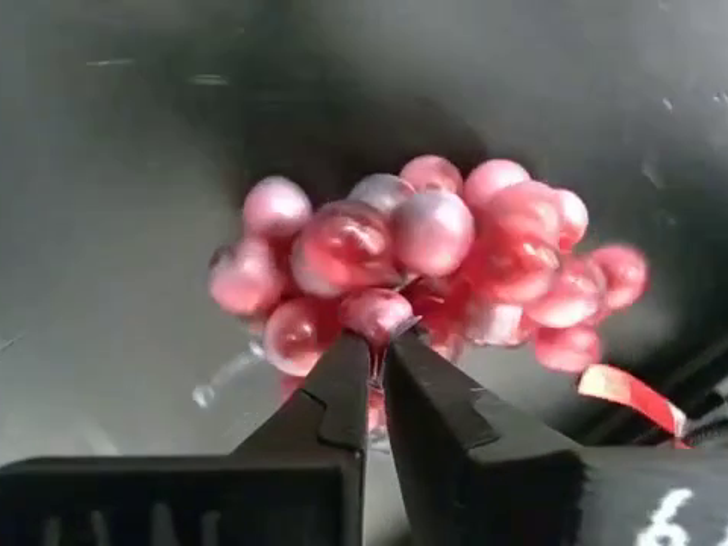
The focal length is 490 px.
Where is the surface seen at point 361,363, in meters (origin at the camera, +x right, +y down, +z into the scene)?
(-0.001, 0.016, 0.086)

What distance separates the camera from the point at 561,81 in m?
0.14

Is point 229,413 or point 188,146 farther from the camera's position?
point 229,413

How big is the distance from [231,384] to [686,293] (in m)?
0.17

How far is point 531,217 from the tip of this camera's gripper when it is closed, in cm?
4.6

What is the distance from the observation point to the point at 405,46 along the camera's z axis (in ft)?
0.44

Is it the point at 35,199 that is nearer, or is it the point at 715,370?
the point at 35,199

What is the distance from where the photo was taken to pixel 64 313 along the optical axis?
0.517 feet

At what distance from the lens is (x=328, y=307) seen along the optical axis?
11.5 centimetres

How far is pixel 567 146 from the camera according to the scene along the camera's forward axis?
0.503 ft

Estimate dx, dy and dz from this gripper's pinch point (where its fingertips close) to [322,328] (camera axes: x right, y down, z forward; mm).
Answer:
(-14, -5, 4)

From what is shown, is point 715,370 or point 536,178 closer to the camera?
point 536,178

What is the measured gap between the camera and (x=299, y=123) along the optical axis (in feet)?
0.46

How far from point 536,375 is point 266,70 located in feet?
0.49

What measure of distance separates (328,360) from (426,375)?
1.8cm

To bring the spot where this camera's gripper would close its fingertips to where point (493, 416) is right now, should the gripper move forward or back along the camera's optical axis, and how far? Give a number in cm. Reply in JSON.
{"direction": "back", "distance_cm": 4.2}

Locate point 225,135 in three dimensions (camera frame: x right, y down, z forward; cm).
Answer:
(-3.9, -3.9, 13.8)

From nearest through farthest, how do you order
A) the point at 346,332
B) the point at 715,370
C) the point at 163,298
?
the point at 346,332 → the point at 163,298 → the point at 715,370

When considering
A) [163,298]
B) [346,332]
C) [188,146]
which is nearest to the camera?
[346,332]

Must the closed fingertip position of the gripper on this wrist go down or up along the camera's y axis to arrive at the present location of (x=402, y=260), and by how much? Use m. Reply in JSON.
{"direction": "up", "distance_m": 0.021}

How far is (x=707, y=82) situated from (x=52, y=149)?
7.51 inches

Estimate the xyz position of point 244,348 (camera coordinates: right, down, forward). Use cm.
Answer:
(-4.2, 2.7, 17.4)

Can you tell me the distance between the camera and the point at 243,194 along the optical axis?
147 millimetres

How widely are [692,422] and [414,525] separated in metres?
0.17

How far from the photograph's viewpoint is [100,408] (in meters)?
0.18

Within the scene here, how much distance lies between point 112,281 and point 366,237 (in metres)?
0.09

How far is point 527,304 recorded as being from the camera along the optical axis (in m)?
0.12
